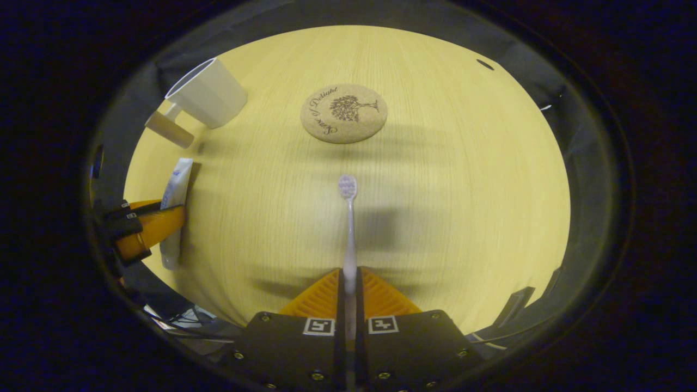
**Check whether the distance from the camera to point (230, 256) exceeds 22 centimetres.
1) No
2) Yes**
1

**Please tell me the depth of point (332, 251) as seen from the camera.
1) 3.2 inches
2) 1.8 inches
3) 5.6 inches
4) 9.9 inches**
3

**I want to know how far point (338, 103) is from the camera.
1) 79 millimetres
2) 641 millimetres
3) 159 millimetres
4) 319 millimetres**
3

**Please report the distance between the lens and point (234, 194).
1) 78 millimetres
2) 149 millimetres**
2

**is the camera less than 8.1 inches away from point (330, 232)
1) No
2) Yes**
2

